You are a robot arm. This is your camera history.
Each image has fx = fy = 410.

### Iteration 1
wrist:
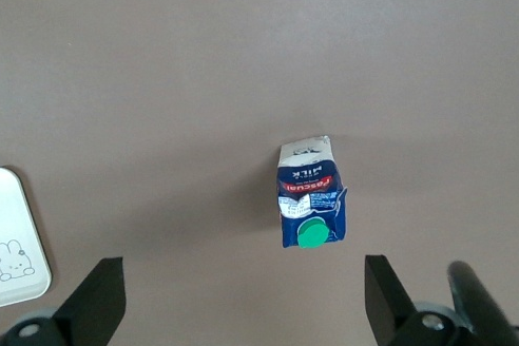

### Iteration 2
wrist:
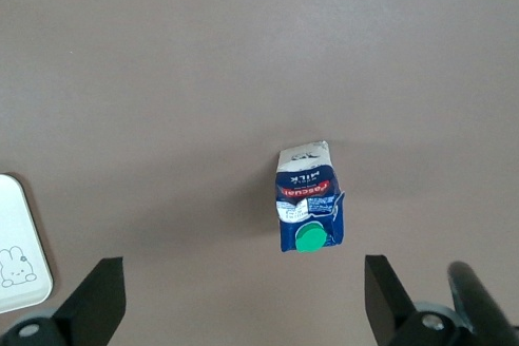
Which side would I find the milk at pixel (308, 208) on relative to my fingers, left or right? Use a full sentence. The milk at pixel (308, 208) lies to the gripper's right.
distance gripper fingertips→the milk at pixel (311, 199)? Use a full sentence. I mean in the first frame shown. Measured at the fingertips, my distance to the milk at pixel (311, 199) is 27.1cm.
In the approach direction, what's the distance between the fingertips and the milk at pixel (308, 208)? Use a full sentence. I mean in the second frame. Along the gripper's pointing direction, the milk at pixel (308, 208) lies ahead of the fingertips by 26.1cm.
